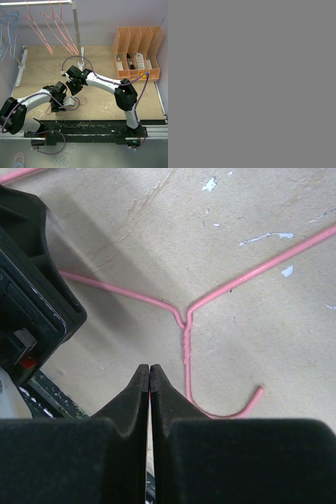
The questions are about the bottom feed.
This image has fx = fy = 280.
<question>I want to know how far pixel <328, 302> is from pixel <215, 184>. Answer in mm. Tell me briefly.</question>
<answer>The segment joining pixel <328, 302> and pixel <215, 184> has a length of 103mm.</answer>
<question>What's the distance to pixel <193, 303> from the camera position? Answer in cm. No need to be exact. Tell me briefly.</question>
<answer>Looking through the camera, pixel <193, 303> is about 20cm away.</answer>
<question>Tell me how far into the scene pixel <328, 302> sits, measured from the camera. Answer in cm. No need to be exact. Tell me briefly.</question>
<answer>In camera coordinates, pixel <328, 302> has a depth of 18cm.</answer>
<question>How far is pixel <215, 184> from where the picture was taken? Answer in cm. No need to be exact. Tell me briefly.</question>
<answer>From where the picture was taken, pixel <215, 184> is about 16cm away.</answer>
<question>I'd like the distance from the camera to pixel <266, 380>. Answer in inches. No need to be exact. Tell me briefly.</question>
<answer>The distance from the camera to pixel <266, 380> is 9in.</answer>
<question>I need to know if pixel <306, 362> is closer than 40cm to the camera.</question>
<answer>Yes.</answer>
